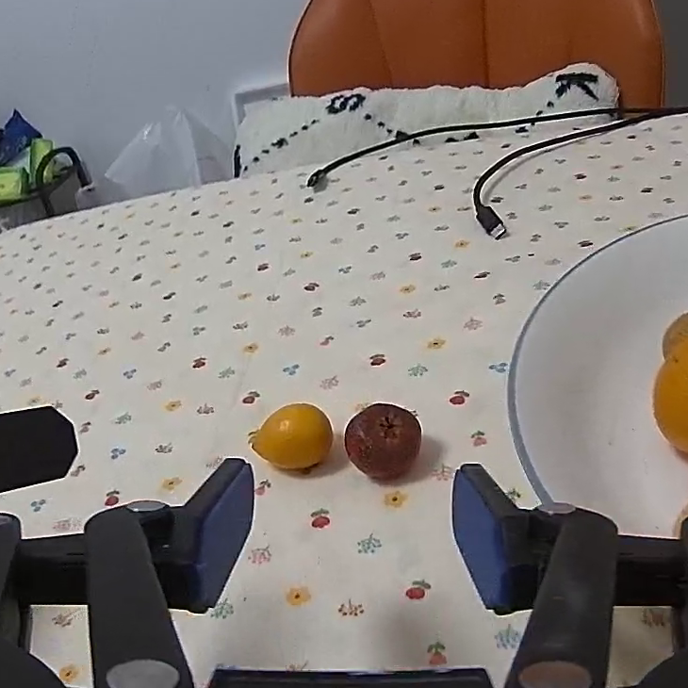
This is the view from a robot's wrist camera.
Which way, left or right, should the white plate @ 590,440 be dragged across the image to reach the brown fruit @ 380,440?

left

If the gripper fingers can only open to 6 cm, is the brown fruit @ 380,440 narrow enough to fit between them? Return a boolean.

True

